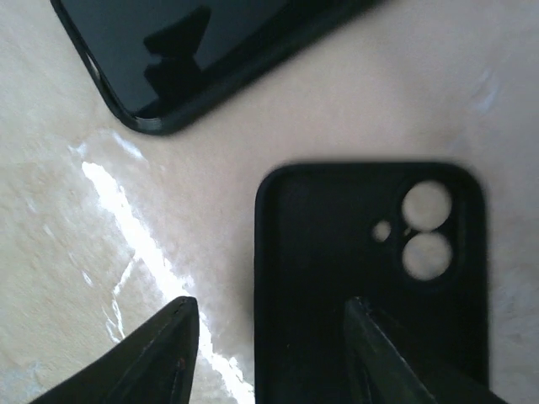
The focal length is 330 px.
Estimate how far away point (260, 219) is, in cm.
12.0
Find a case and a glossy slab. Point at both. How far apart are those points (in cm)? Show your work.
Case: at (320, 252), depth ≈ 11.8 cm
Glossy slab: at (210, 51), depth ≈ 11.5 cm
Gap in the image plane ≈ 8.1 cm
Depth gap = 11.8 − 11.5 = 0.3 cm
Total distance = √(gap in the image plane² + depth gap²) = √(8.1² + 0.3²) = 8.1 cm
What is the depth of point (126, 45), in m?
0.12
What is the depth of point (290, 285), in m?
0.12
